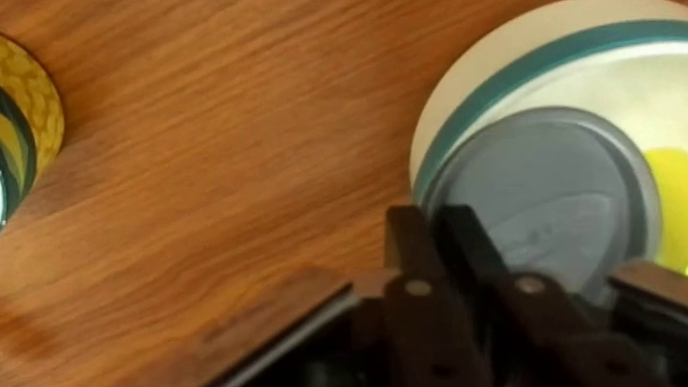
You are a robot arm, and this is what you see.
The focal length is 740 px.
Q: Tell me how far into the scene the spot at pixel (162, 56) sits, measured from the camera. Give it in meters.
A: 0.254 m
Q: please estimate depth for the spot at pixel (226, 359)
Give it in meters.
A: 0.102 m
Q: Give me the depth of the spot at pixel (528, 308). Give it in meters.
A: 0.117 m
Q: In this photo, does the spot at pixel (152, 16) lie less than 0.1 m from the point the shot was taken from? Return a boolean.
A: false
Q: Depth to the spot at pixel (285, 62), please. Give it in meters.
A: 0.254 m
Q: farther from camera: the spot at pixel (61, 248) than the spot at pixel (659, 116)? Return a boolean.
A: true
